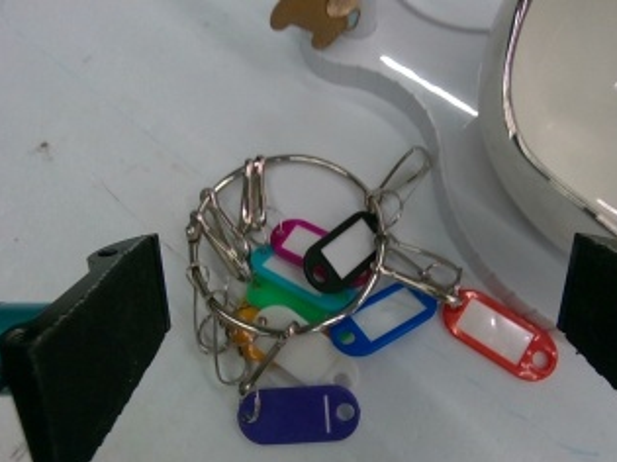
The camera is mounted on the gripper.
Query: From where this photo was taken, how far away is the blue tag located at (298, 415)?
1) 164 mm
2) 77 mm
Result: 1
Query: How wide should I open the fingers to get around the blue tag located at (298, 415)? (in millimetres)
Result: 20 mm
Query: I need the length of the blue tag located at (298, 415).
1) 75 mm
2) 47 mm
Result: 2
